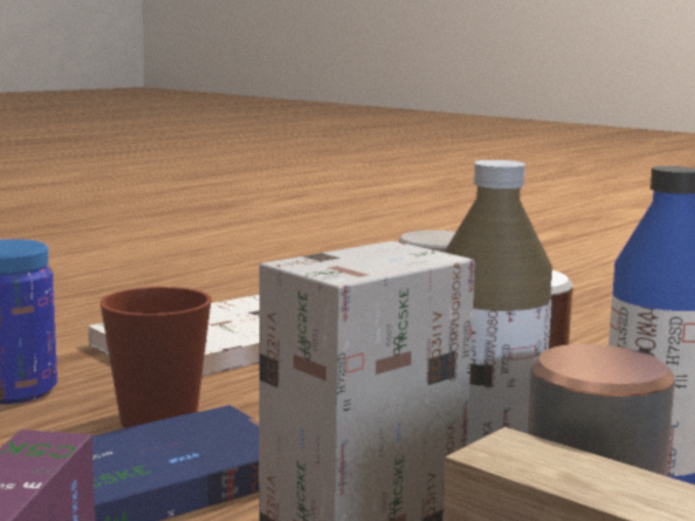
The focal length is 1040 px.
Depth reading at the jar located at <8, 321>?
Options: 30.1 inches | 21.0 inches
30.1 inches

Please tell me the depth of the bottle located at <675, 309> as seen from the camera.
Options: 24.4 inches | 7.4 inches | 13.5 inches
24.4 inches

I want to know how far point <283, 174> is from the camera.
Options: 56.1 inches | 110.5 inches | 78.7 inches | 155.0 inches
78.7 inches

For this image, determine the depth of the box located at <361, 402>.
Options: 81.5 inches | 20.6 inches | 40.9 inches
20.6 inches

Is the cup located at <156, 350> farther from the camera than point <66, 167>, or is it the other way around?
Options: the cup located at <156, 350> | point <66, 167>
point <66, 167>

